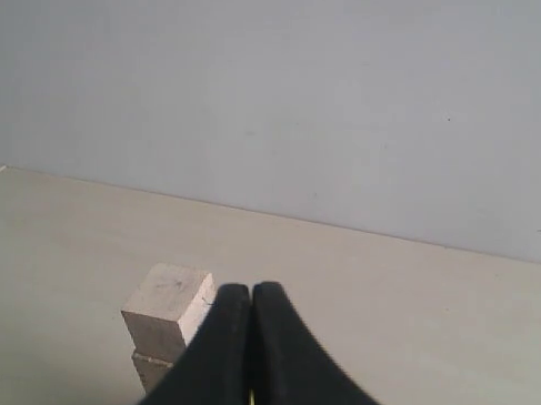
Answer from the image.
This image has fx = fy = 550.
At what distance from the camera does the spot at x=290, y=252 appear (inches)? 27.4 in.
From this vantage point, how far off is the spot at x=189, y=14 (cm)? 62.2 cm.
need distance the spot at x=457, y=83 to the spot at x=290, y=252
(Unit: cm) 28.5 cm.
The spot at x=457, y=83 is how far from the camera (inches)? 21.2 in.
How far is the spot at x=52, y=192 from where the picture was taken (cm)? 90.3 cm.
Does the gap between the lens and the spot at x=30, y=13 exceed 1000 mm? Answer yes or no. No.
